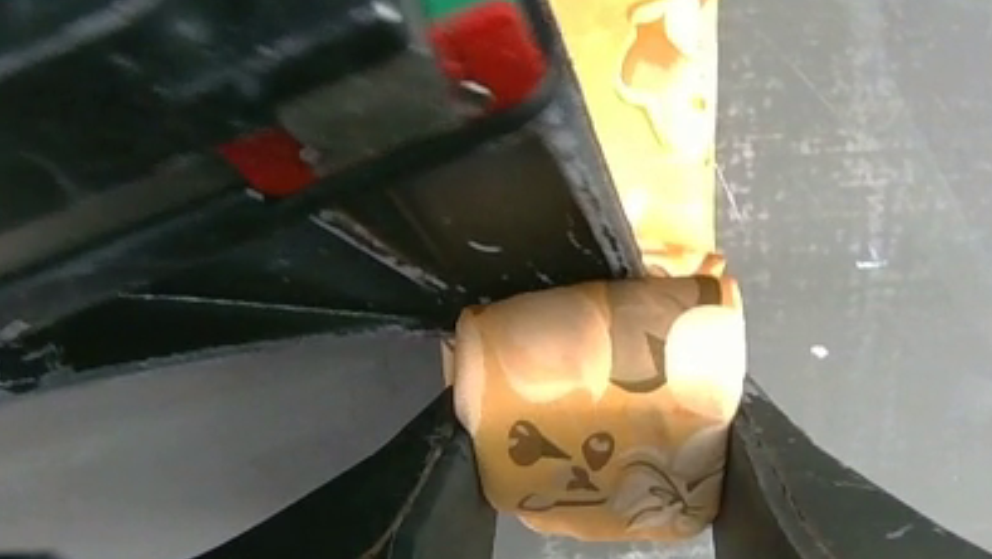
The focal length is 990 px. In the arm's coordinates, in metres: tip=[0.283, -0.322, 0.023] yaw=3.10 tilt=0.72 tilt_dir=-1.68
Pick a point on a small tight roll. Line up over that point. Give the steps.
Small tight roll: at (603, 404)
Spot straight below the gripper: (600, 392)
Error right in the picture ≈ -0.001 m
Error up in the picture ≈ 0.008 m
Picture right, in the arm's axes = (cos(yaw), sin(yaw)) = (cos(3.10), sin(3.10)) = (-0.999, 0.042)
Picture up, in the arm's axes = (-sin(yaw), cos(yaw)) = (-0.042, -0.999)
Move = error right × picture right + error up × picture up = -0.001 × (-0.999, 0.042) + 0.008 × (-0.042, -0.999) = (0.001, -0.008) m
Target = tip + move = (0.283, -0.322) + (0.001, -0.008) = (0.284, -0.330) m
Length of the move = √(0.001² + (-0.008)²) = 0.008 m
Lined up already (within 0.02 m)? 0.008 < 0.02, so yes
